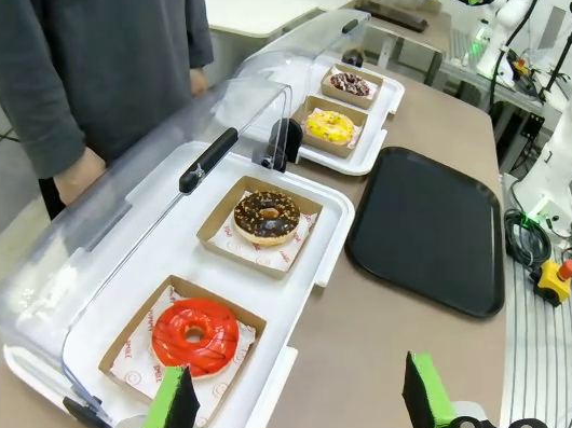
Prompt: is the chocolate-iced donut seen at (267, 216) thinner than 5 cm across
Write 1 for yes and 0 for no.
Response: 0

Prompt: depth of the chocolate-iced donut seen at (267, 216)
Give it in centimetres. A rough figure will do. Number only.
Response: 54

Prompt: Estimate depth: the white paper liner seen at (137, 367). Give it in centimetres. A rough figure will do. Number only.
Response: 40

